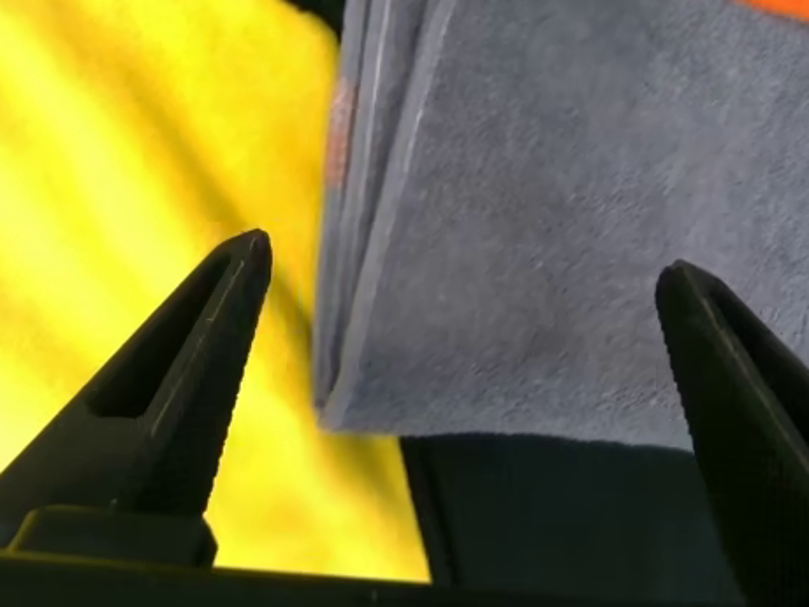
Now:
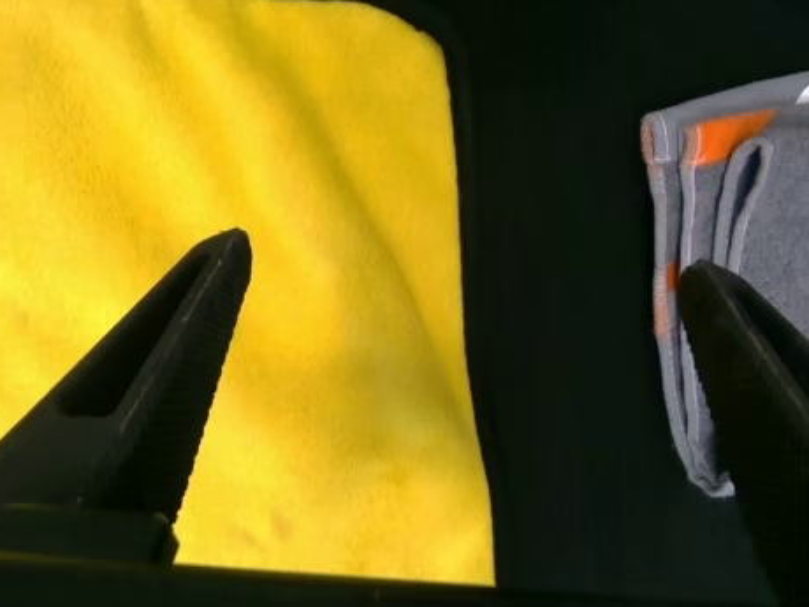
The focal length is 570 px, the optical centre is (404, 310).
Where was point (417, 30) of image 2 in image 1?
[301, 11]
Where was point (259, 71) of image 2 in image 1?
[97, 74]
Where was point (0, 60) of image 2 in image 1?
out of view
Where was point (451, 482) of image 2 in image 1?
[383, 558]
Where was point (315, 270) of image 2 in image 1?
hidden
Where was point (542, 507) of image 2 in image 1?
[496, 577]
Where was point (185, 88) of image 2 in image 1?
[2, 102]
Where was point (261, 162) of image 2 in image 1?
[111, 191]
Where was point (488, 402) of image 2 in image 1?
[423, 460]
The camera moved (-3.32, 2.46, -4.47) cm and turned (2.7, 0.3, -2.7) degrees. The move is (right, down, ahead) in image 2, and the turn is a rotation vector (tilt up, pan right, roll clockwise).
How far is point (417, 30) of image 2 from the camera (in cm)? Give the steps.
In image 1: (301, 11)
Lens distortion: small
With the camera's turn undone = (301, 11) rotated by (-2.7, -0.3, 2.7) degrees = (314, 40)
Shift in x = 314 - 417 = -103 px
Pixels from centre = 314 - 404 = -90 px
Depth = (focal length · move right - pixels from centre · move ahead) / shift = (570 · (-3.32) - (-90) · (-4.47)) / (-103) = (-1892.4 - 402.3) / (-103) = -2294.7 / (-103) = 22.3 cm
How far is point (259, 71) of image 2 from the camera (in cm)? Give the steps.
In image 1: (97, 74)
Lens distortion: small
With the camera's turn undone = (97, 74) rotated by (-2.7, -0.3, 2.7) degrees = (110, 90)
Shift in x = 110 - 259 = -149 px
Pixels from centre = 110 - 404 = -294 px
Depth = (focal length · move right - pixels from centre · move ahead) / shift = (570 · (-3.32) - (-294) · (-4.47)) / (-149) = (-1892.4 - 1314.18) / (-149) = -3206.58 / (-149) = 21.5 cm
